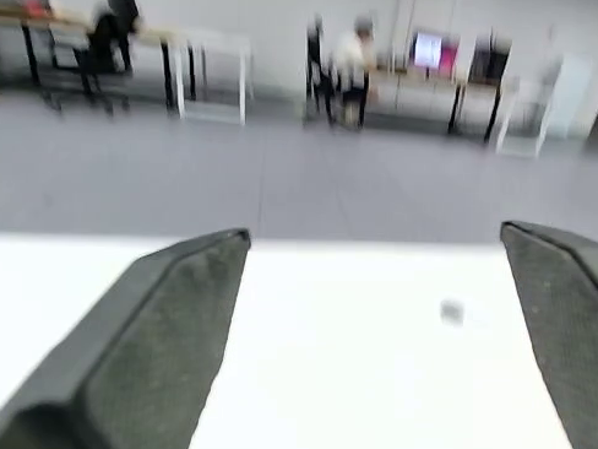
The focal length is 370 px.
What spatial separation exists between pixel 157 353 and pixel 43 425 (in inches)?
0.72

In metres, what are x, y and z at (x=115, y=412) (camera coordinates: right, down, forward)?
(-0.025, 0.026, 0.057)

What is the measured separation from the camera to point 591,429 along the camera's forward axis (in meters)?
0.06

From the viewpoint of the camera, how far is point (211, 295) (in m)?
0.08

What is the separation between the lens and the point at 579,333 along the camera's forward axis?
0.06 meters

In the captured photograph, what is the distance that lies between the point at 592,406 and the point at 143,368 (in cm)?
7.4

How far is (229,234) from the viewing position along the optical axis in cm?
9.4

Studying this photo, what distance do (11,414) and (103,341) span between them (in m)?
0.01

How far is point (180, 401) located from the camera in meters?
0.07

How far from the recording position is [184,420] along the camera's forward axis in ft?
0.24

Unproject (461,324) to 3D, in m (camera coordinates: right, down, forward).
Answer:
(0.183, 0.113, 0.397)

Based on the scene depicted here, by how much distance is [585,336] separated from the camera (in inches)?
2.27

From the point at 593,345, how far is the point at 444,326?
0.36 meters

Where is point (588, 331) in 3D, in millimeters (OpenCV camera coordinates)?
(49, 18, 57)

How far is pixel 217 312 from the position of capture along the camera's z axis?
8.6 cm

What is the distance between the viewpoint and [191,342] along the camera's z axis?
0.08 metres
